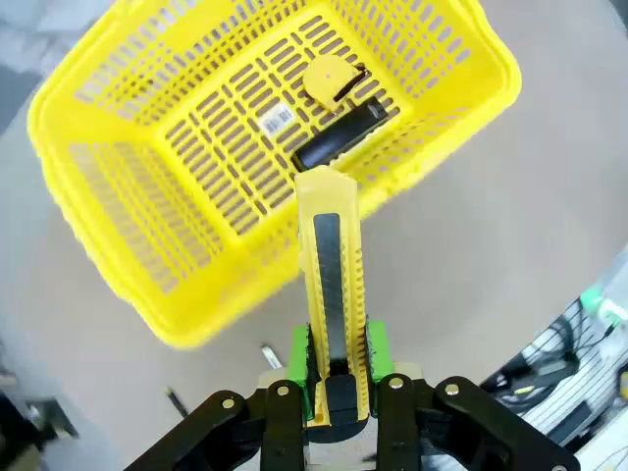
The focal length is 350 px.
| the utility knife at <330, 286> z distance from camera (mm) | 126 |
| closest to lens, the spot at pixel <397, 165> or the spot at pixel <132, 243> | spot at pixel <397, 165> |
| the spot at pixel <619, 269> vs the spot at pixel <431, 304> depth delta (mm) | 109 |
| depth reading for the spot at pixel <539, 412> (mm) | 656 |
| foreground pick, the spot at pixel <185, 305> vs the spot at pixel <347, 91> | spot at pixel <185, 305> |
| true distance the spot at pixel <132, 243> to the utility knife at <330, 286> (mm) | 229 |
